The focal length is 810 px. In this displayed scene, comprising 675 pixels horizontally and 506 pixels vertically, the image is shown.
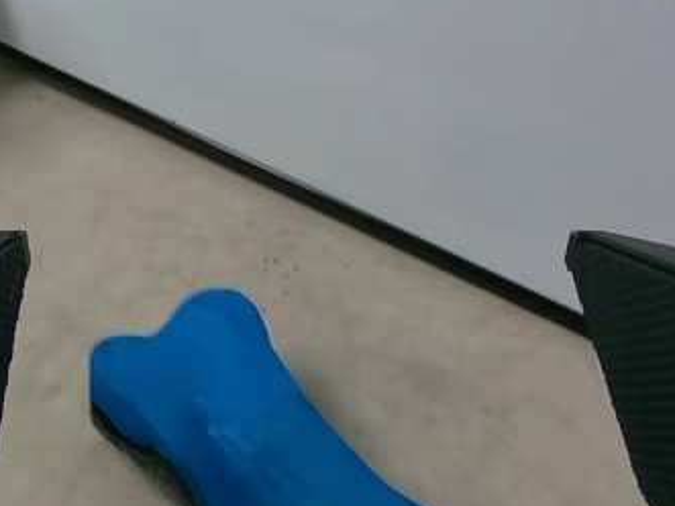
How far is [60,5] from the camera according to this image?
0.734 ft

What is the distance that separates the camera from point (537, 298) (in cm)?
20.1

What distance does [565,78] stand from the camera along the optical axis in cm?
16.3

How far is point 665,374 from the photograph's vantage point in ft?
0.293

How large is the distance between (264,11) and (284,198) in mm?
53

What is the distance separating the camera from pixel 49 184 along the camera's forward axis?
213 mm

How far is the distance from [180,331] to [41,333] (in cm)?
4.0

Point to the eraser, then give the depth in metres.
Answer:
(276, 482), 0.136 metres

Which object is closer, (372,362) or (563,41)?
(563,41)

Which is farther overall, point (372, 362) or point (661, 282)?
point (372, 362)

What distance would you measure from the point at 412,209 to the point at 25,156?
4.36 inches

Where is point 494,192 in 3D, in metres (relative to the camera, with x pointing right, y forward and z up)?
(0.034, 0.185, 0.014)

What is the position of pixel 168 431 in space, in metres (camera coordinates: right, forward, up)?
(-0.030, 0.145, -0.032)

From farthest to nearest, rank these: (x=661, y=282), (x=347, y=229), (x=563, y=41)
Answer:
(x=347, y=229) > (x=563, y=41) > (x=661, y=282)

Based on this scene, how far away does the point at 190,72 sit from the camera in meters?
0.208

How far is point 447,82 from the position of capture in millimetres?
176

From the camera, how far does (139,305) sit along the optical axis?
7.34 inches

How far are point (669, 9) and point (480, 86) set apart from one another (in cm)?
3.9
